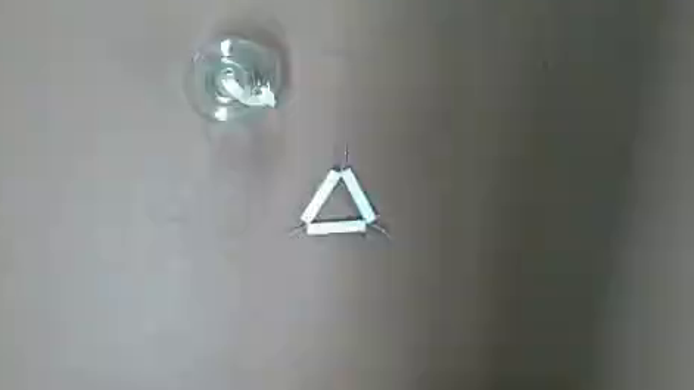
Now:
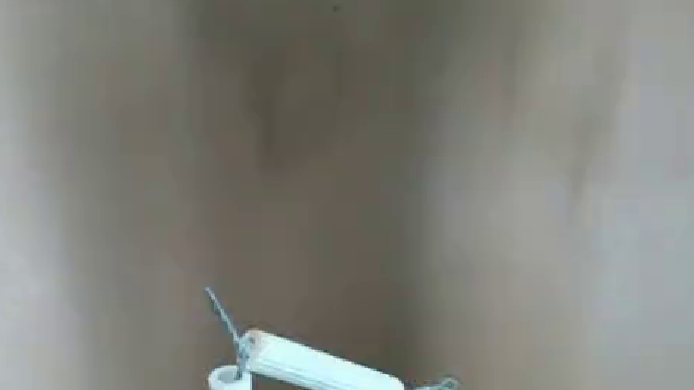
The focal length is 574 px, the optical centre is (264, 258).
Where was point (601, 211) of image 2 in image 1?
out of view
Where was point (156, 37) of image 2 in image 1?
[411, 82]
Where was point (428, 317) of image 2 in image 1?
[602, 316]
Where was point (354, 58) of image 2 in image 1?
[554, 101]
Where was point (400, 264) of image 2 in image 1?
[579, 266]
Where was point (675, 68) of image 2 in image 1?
out of view
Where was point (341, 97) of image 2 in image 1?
[541, 130]
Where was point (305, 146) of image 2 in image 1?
[509, 164]
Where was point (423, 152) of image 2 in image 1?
[608, 177]
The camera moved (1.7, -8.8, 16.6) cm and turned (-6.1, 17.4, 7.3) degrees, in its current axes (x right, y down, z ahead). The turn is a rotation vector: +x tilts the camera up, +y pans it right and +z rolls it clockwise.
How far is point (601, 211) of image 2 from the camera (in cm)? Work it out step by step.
In image 1: out of view, so can't triangulate
Estimated depth ~ 49.9 cm
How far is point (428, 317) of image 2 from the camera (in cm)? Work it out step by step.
In image 1: (602, 316)
Lens distortion: small
Without the rotation = (602, 316) rotated by (6.1, -17.4, -7.3) degrees = (398, 223)
Disparity in y = 223 - 317 = -94 px
Pixels from centre = 223 - 258 = -35 px
Depth = (focal length * move down - pixels from centre * move ahead) / disparity = (574 * (-8.8) - (-35) * 16.6) / (-94) = (-5051.2 - (-581)) / (-94) = -4470.2 / (-94) = 47.6 cm
